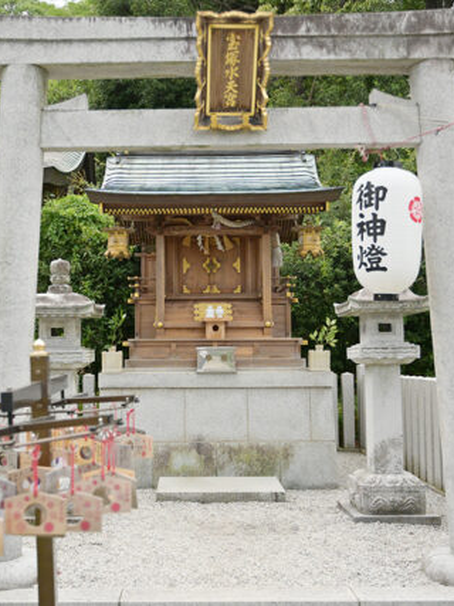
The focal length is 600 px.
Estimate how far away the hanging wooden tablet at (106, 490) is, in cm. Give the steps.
Opposite edges: (74, 488), (135, 495)
True size ≈ 24.6 cm
Size in the image = √((135 − 74)² + (495 − 488)²) = 61 px
Depth = focal length × true size ÷ size in the image = 600 × 24.6 ÷ 61 = 242.0 cm
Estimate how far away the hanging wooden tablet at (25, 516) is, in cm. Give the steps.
Opposite edges: (3, 514), (67, 514)
True size ≈ 22.9 cm
Size in the image = 67 − 3 = 64 px
Depth = focal length × true size ÷ size in the image = 600 × 22.9 ÷ 64 = 214.7 cm
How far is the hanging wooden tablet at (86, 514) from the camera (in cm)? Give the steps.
Opposite edges: (86, 492), (86, 532)
True size ≈ 14.4 cm
Size in the image = 532 − 492 = 40 px
Depth = focal length × true size ÷ size in the image = 600 × 14.4 ÷ 40 = 216.0 cm
